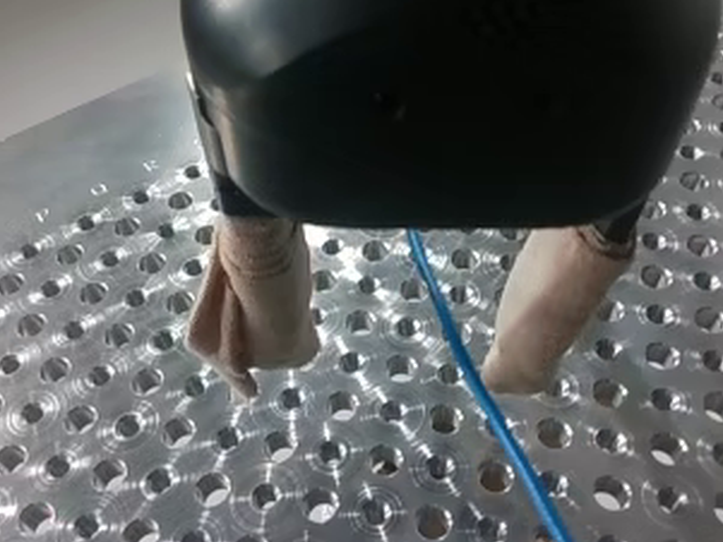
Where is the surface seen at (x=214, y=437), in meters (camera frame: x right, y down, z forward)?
(-0.039, 0.045, 0.195)

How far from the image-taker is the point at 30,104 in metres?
0.29

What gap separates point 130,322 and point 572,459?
13.3 cm

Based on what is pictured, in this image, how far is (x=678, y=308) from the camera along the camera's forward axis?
21.1cm

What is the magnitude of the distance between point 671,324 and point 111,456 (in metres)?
0.16

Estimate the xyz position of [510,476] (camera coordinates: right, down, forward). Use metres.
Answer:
(0.038, 0.052, 0.183)

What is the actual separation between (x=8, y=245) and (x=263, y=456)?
12.1cm

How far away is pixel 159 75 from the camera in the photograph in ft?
0.98

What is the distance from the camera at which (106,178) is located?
0.26 m

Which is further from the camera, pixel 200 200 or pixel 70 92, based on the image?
pixel 70 92

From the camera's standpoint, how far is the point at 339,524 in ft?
0.58

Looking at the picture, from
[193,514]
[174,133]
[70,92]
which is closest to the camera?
[193,514]

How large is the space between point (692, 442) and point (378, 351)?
8.6 centimetres

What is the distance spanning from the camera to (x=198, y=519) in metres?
0.18

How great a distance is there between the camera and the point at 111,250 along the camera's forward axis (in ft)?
0.79

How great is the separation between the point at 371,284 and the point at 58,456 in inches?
3.95

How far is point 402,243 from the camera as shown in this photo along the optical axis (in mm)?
235

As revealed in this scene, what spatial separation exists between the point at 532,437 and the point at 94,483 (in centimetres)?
11.5

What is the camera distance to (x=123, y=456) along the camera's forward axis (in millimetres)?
194

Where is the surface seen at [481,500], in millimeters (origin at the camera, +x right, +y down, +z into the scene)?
(30, 57, 179)

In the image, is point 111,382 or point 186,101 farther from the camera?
point 186,101

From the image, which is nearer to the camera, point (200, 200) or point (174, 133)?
point (200, 200)

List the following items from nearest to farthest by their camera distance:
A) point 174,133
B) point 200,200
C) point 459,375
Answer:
point 459,375
point 200,200
point 174,133
